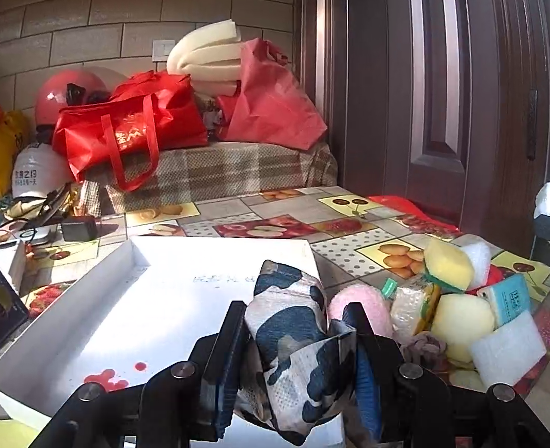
teal packet position in the image:
[512, 298]
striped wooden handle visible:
False
pink helmet (x, y):
[66, 96]
white box in frame:
True
